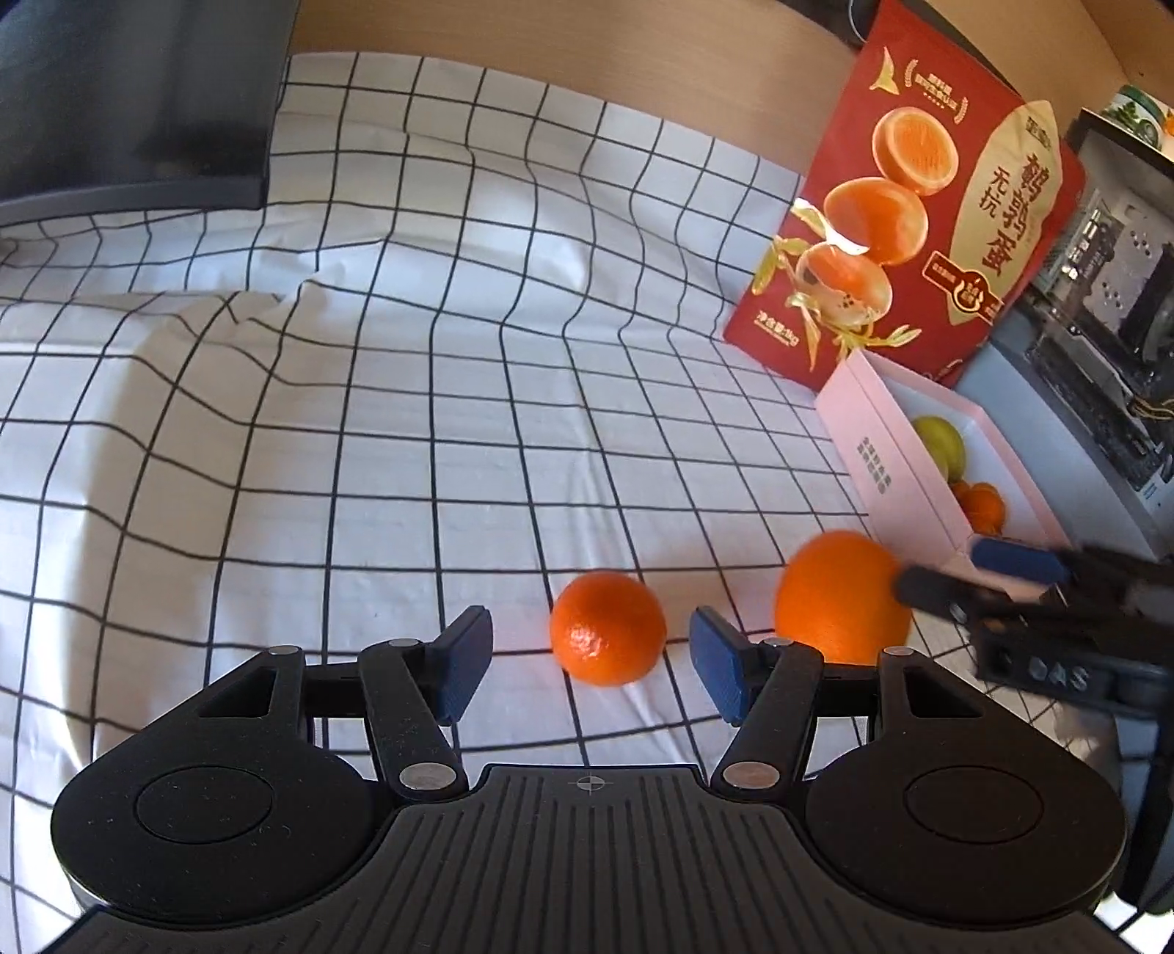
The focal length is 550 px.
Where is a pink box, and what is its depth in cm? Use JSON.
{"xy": [873, 455], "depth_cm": 36.5}
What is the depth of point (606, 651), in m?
0.19
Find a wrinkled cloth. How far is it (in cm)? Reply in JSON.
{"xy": [367, 367], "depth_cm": 29.4}
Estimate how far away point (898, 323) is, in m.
0.40
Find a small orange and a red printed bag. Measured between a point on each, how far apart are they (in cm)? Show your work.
Small orange: pixel (608, 627), depth ~ 19.4 cm
Red printed bag: pixel (917, 205), depth ~ 33.2 cm
Offset in the image plane ~ 36.8 cm
Depth offset = 33.2 - 19.4 = 13.8 cm
Distance = sqrt(offset in the image plane**2 + depth offset**2) = sqrt(36.8**2 + 13.8**2) = 39.3 cm
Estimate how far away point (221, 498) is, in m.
0.20
